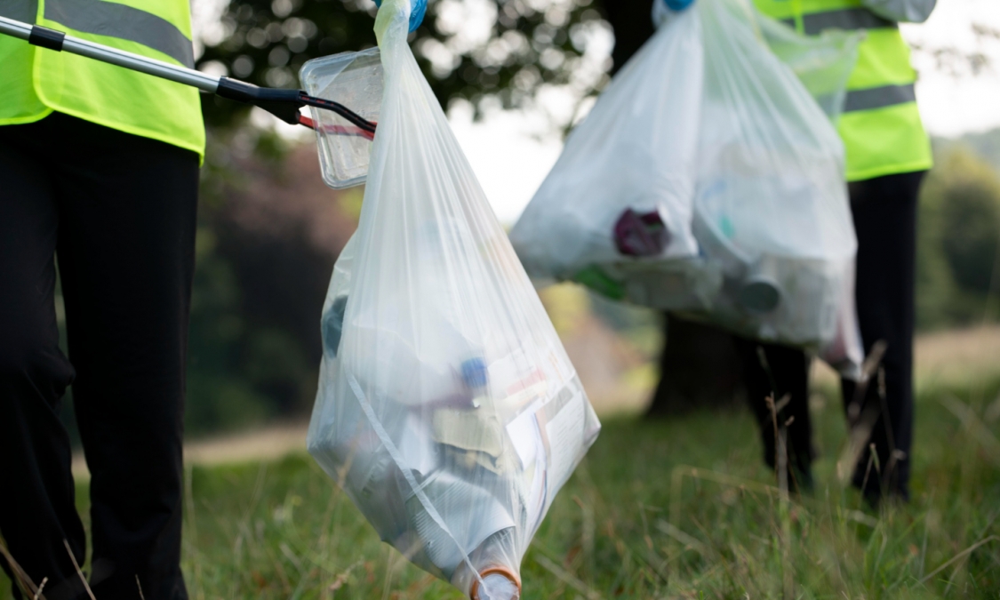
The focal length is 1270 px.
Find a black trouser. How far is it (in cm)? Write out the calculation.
Position in the image: (876, 324)
Edge pixels: (807, 471), (900, 174)
Span in pixels = √((900 − 807)² + (471 − 174)²) = 311 px
True span ≈ 68.0 cm
Depth = focal length × true span / span in pixels = 1270 × 68.0 / 311 = 277.7 cm
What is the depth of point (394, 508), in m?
1.980
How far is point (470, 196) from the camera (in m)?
2.069
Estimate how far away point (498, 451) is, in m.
1.945
